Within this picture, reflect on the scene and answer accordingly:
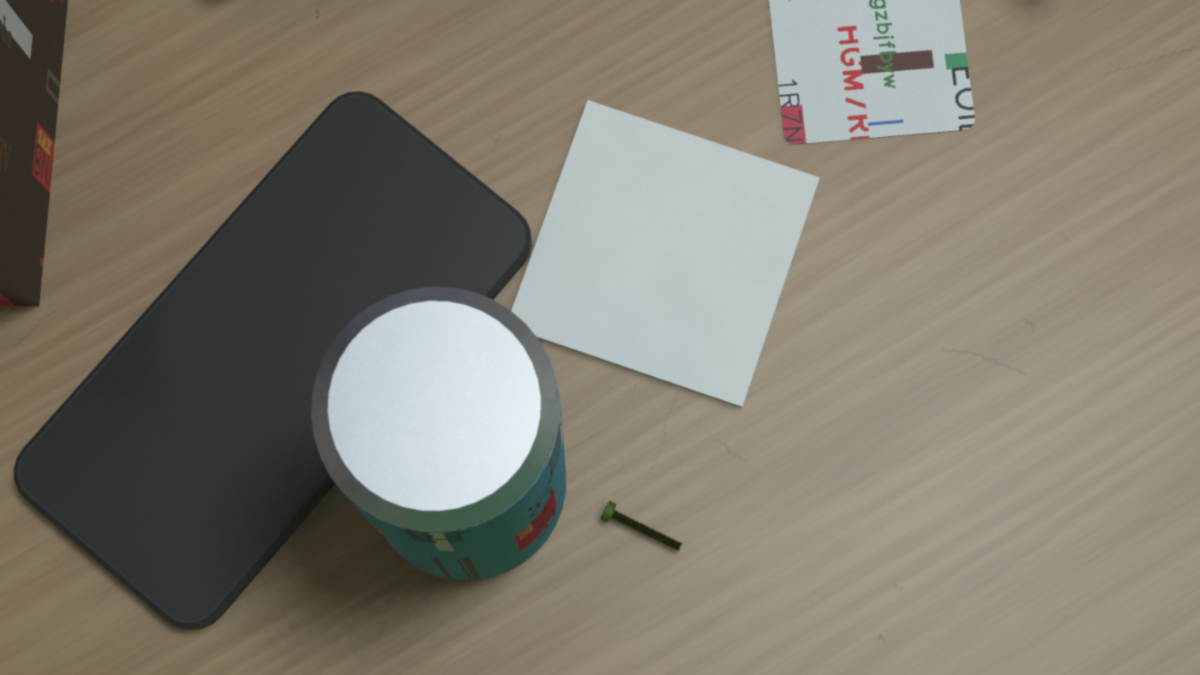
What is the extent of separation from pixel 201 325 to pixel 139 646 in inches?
3.45

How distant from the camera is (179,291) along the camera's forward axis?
0.59 meters

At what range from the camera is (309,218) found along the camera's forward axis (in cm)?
59.6

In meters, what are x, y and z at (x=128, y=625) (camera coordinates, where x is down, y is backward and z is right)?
(0.077, -0.583, -0.127)

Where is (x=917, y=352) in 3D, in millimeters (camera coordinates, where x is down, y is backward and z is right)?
(4, -598, 87)

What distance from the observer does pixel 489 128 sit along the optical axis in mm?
610

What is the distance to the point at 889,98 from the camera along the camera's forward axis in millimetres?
611

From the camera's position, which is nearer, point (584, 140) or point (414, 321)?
point (414, 321)

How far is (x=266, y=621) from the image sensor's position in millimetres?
583

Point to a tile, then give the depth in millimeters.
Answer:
(664, 253), 600 millimeters

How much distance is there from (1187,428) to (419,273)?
21.4 cm

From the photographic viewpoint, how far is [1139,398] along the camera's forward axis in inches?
23.47

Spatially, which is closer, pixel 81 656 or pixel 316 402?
pixel 316 402

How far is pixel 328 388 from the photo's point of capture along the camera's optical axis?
46.0 centimetres

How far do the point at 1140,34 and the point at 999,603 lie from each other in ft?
0.55

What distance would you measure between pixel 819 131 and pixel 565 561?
0.459 feet

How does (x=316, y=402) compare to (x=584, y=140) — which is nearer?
(x=316, y=402)

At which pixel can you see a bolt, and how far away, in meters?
(638, 526), 0.585 meters

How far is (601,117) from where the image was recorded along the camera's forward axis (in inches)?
23.92
